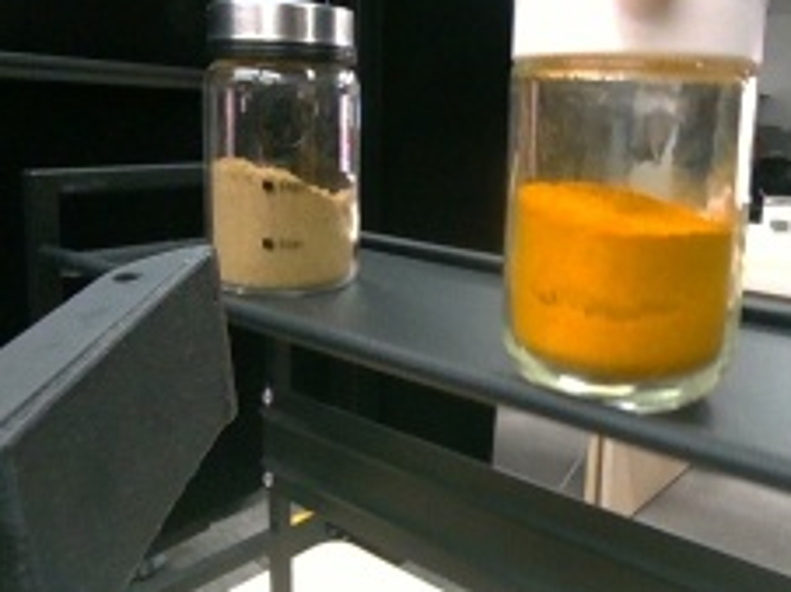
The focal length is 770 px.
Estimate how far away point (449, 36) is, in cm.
127.2
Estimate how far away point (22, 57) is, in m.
1.047
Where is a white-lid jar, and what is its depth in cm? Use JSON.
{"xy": [624, 131], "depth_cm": 15.5}
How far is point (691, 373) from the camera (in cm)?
16.2
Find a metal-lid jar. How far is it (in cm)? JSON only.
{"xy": [281, 148], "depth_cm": 25.4}
